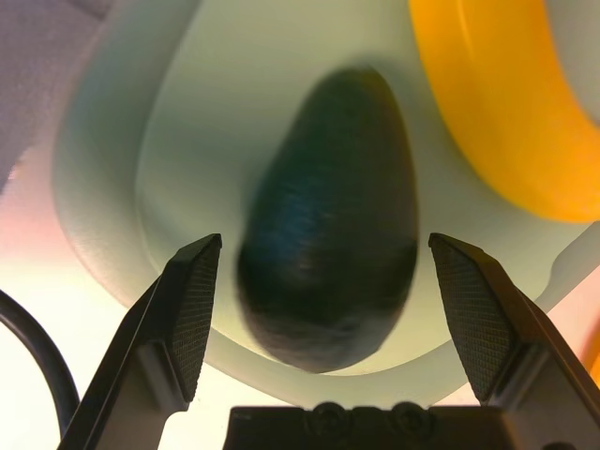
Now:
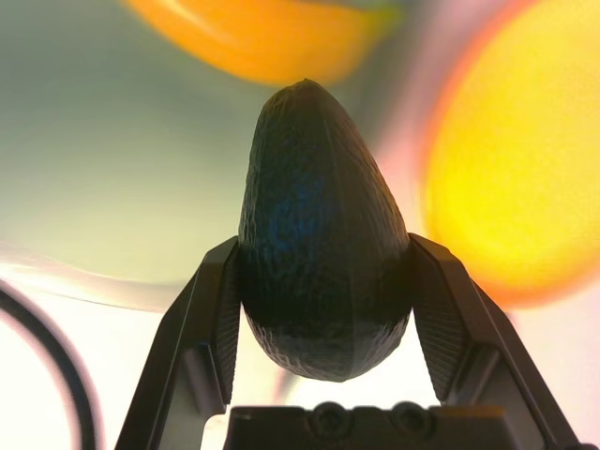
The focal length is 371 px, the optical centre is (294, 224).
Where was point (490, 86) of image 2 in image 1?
out of view
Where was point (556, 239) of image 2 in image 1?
out of view
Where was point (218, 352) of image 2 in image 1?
on the gripper
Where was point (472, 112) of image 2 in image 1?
out of view
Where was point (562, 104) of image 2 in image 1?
out of view
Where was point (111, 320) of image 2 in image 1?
hidden
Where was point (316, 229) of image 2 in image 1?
moved
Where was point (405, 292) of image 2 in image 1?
on the gripper
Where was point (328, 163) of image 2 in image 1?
moved
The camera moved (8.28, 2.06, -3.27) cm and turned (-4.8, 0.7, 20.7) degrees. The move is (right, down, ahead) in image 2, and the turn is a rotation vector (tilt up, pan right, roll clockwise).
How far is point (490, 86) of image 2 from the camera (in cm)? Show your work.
Same point in image 1: out of view, so can't triangulate
Depth by eye: about 20.4 cm
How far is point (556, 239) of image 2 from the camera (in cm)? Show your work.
Same point in image 1: out of view, so can't triangulate
Depth by eye: about 25.4 cm
